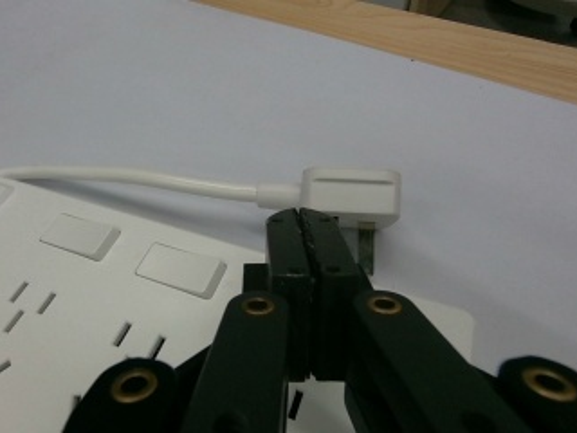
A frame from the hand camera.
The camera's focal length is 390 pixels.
**is the spot at (80, 293) nearer to camera compared to the spot at (318, 47)
True or false?**
true

**Estimate the distance from the camera to the spot at (9, 278). Answer in a sentence.**
The spot at (9, 278) sits about 132 millimetres away.

**What's the z-distance of the spot at (471, 293) from the camera? Tell me briefly.**
Approximately 148 millimetres.

**depth of the spot at (177, 51)
Tell me briefly.**
267 millimetres, roughly.

**Relative to the camera, is the spot at (264, 105) nearer than the spot at (352, 341)? True or false?**
false

